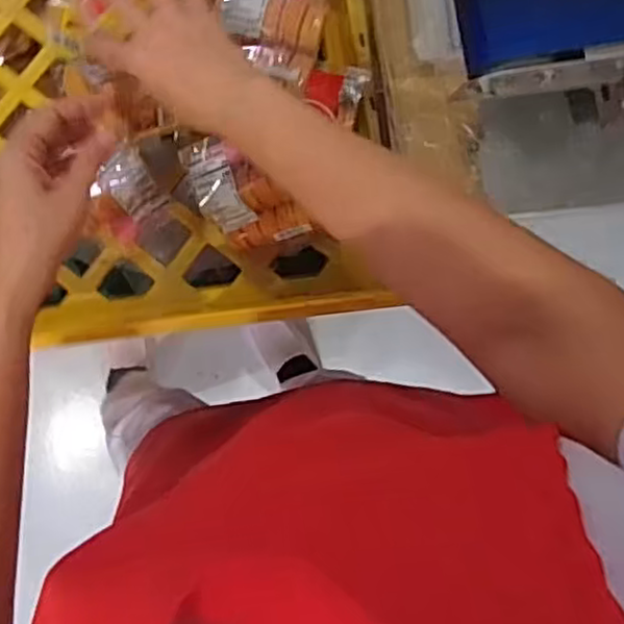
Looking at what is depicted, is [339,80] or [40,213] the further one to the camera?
[339,80]

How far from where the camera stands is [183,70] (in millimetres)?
466

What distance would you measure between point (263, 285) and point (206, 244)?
6.4cm

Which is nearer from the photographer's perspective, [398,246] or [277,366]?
[398,246]

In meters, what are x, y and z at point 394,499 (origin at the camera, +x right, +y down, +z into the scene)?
(0.028, 0.067, 0.285)

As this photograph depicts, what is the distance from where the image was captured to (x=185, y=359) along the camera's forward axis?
1.345 metres

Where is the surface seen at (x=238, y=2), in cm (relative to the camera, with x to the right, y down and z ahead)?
(-5.7, -24.3, 53.7)

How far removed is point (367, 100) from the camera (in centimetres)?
60.3

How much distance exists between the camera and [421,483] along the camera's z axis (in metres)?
0.294

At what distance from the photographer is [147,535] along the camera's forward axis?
285 millimetres

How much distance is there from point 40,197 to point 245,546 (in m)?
0.232

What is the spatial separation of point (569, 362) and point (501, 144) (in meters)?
0.259

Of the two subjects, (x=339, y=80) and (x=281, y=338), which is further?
(x=281, y=338)

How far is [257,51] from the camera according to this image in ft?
1.785

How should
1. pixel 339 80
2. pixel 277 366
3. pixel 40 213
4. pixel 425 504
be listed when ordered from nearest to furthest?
pixel 425 504 < pixel 40 213 < pixel 339 80 < pixel 277 366

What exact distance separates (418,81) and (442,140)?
49mm

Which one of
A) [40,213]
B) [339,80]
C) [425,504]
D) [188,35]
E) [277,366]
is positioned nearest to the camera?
[425,504]

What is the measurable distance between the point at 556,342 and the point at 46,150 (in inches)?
11.58

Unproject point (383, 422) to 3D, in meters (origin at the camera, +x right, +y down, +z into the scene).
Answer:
(0.036, 0.056, 0.407)

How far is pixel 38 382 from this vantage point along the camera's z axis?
1.328m

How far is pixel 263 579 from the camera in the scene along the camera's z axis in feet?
0.819

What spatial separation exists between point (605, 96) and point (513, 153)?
0.237 ft

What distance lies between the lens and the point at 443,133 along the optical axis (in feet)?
1.835
